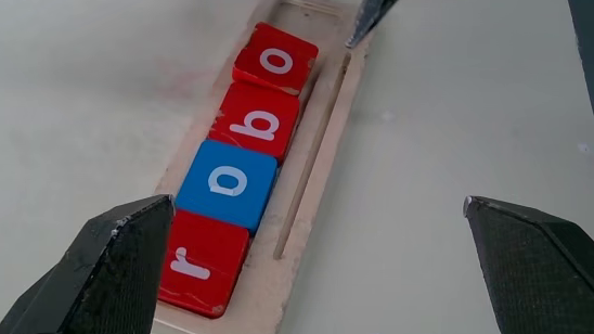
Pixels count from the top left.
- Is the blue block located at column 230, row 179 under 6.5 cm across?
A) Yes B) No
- A
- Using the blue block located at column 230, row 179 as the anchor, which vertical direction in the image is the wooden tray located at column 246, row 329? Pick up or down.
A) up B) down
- B
